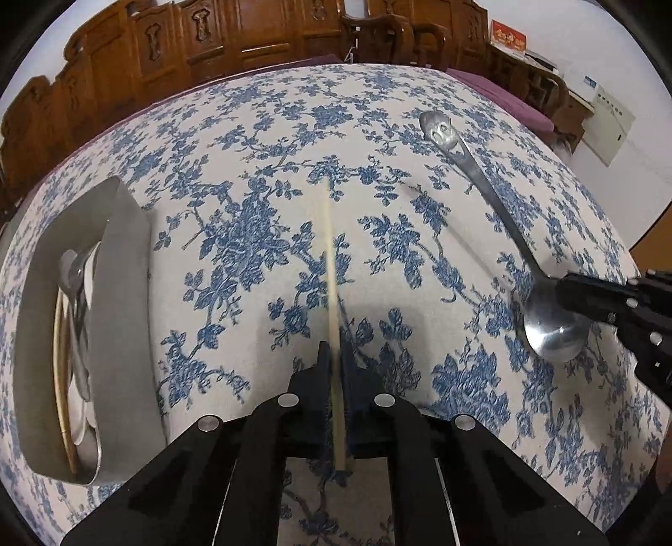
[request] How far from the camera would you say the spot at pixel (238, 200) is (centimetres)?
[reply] 18.4 cm
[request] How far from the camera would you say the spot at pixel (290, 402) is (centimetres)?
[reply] 7.7 cm
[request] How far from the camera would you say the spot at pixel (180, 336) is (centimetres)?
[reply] 13.3 cm
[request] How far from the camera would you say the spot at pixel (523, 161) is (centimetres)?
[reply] 23.1 cm
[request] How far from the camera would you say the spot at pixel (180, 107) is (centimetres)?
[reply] 31.6 cm
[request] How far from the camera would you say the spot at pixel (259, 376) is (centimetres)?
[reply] 12.4 cm
